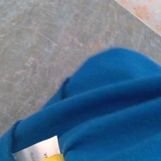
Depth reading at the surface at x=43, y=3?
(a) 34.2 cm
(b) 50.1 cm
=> (b) 50.1 cm
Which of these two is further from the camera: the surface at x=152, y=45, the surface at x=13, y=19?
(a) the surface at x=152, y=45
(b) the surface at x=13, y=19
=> (a) the surface at x=152, y=45
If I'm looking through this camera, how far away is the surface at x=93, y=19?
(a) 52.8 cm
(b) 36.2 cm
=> (a) 52.8 cm
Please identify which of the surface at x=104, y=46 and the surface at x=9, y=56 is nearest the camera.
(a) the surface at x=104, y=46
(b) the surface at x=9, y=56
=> (b) the surface at x=9, y=56
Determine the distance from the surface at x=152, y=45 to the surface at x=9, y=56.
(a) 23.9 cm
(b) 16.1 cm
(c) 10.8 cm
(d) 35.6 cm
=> (d) 35.6 cm
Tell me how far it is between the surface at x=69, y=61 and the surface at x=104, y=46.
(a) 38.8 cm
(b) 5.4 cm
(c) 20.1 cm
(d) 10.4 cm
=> (d) 10.4 cm
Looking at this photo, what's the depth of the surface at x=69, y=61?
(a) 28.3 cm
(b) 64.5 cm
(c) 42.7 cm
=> (c) 42.7 cm
